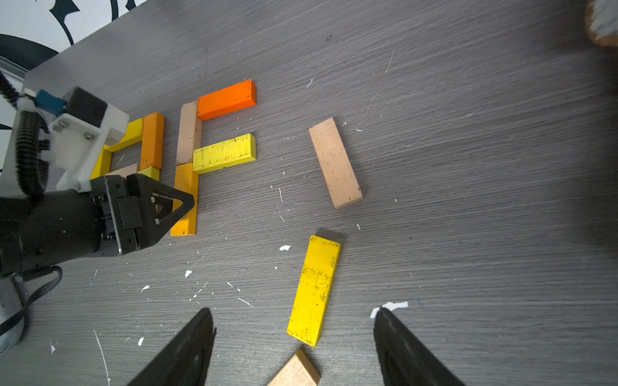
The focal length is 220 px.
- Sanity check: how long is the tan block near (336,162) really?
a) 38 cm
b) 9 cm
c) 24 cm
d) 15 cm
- b) 9 cm
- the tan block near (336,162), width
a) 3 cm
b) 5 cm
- a) 3 cm
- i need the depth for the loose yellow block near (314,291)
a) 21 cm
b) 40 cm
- a) 21 cm
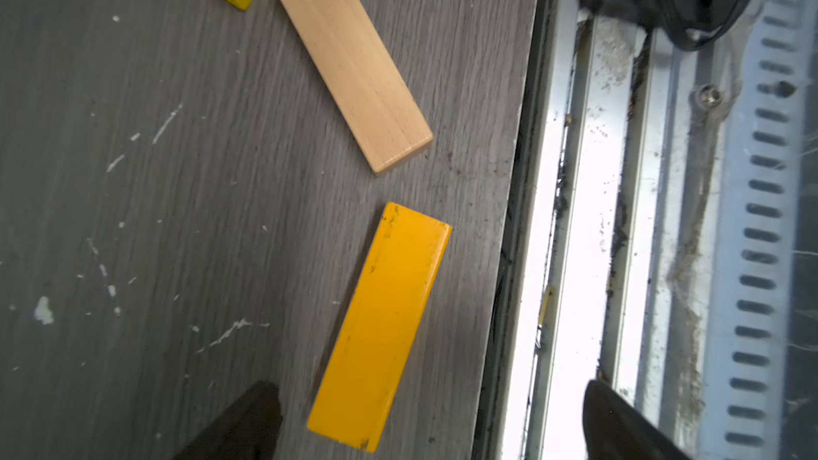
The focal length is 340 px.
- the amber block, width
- 3 cm
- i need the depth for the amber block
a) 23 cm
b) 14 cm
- b) 14 cm
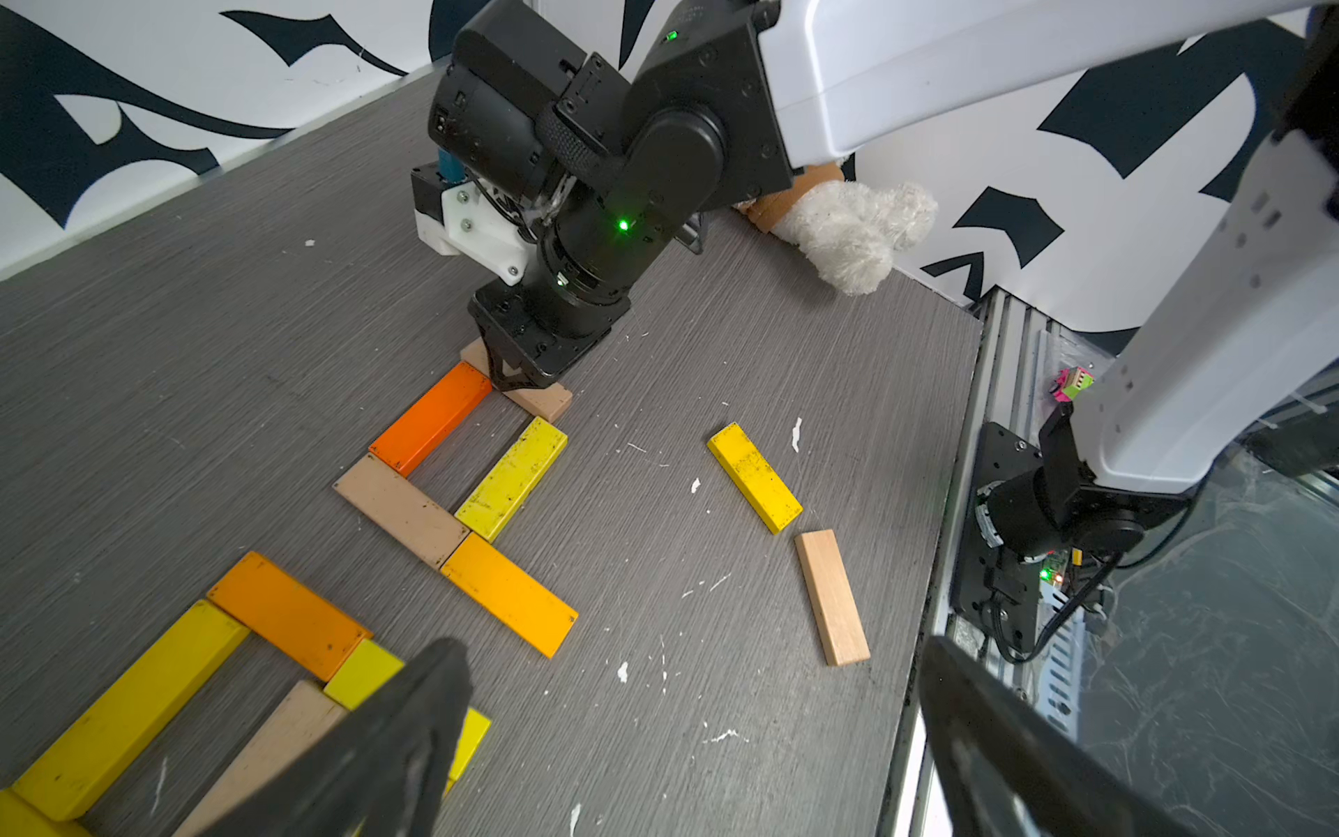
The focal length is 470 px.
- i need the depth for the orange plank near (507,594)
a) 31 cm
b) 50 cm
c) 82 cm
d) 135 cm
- a) 31 cm
